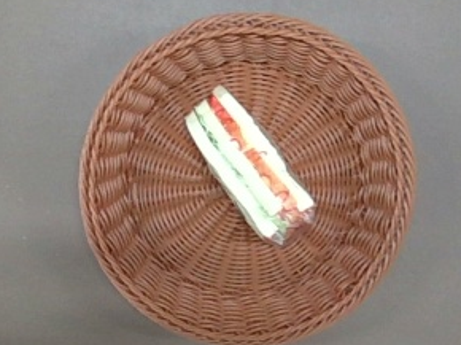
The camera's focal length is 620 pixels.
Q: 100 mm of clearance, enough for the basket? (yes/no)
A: no
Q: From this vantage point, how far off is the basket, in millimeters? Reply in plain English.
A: The camera sees the basket at a depth of 590 mm.
